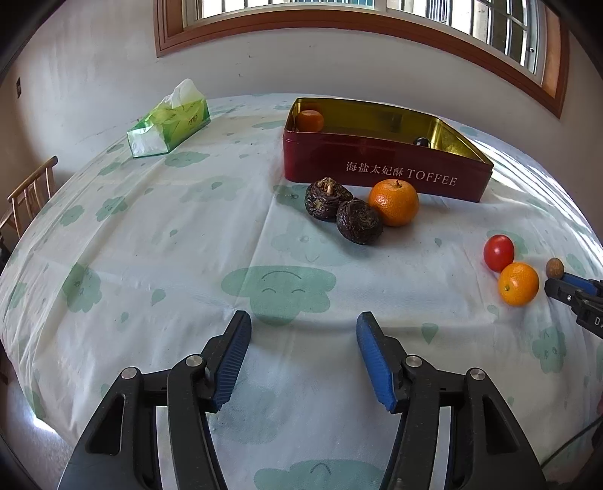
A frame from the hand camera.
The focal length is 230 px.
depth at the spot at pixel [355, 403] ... 9.8 centimetres
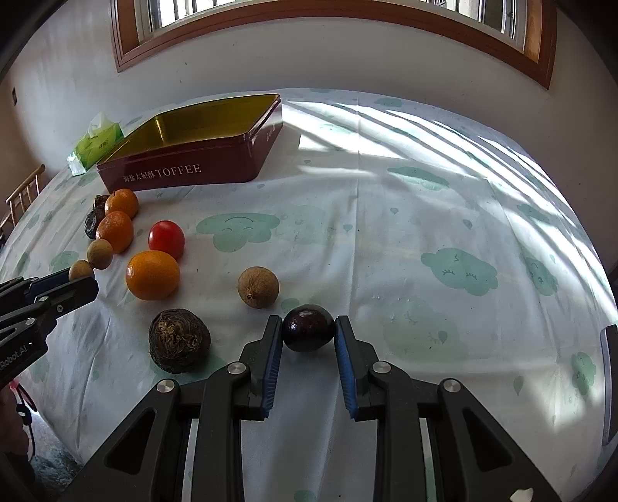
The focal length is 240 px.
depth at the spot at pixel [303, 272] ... 16.0 centimetres
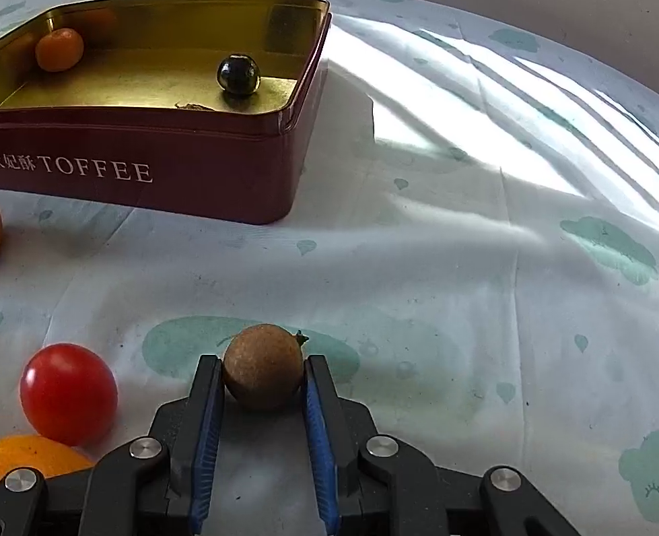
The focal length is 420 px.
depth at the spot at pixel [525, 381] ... 13.9 centimetres
